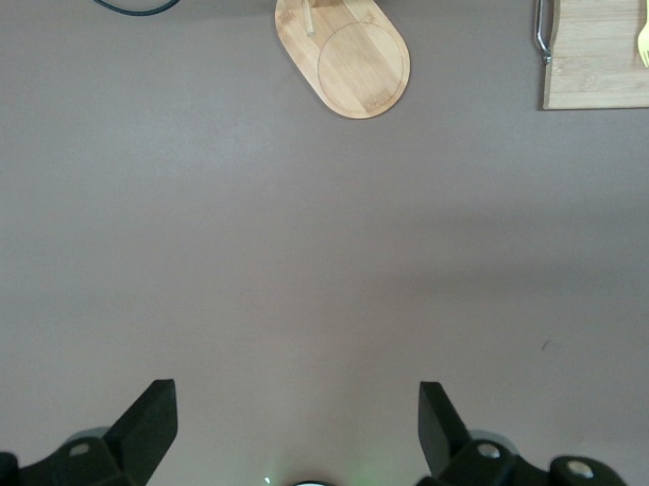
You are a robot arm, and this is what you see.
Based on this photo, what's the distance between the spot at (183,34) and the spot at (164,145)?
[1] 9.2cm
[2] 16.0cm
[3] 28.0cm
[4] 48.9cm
[2] 16.0cm

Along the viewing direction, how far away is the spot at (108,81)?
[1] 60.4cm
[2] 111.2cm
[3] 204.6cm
[1] 60.4cm

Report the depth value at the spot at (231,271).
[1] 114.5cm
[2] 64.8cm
[2] 64.8cm

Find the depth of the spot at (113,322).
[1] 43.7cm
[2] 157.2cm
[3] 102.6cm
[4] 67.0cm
[4] 67.0cm

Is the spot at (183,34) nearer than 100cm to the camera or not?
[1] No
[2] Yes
[2] Yes

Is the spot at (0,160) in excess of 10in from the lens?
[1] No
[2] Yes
[2] Yes

